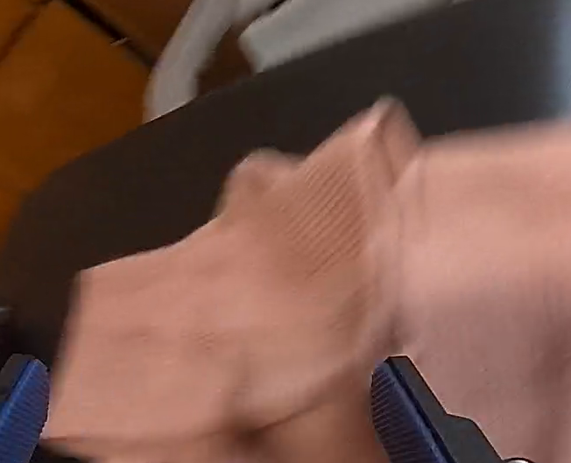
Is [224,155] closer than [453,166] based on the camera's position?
No

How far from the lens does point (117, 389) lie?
300 mm

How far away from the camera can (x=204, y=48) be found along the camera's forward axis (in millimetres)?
683

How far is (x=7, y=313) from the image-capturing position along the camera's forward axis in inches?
21.48

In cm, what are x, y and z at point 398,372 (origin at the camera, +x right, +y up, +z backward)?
(2.3, -2.8, -10.4)

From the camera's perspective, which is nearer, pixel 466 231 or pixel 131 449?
pixel 466 231

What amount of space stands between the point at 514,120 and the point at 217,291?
17.0 cm

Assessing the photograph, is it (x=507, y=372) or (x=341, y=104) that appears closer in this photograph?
(x=507, y=372)

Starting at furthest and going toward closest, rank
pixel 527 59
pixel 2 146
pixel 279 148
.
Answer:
1. pixel 2 146
2. pixel 279 148
3. pixel 527 59

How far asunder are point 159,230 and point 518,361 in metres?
0.304

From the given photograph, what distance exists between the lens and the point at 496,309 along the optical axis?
0.166 meters

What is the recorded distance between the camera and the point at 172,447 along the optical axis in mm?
242

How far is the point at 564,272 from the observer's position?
0.509 feet

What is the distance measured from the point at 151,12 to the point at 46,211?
76.3cm

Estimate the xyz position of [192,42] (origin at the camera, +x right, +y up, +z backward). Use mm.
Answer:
(-119, 251, -679)

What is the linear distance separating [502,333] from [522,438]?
3.5 cm

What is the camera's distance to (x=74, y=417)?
0.314 m

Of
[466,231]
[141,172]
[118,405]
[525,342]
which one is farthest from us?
[141,172]

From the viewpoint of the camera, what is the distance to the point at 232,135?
40.6 cm

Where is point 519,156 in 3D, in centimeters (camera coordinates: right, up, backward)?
(8.7, 2.7, -18.6)

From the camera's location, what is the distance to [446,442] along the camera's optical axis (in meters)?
0.081

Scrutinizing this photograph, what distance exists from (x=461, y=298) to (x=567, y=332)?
4.0 centimetres

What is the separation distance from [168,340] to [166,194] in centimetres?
17.1
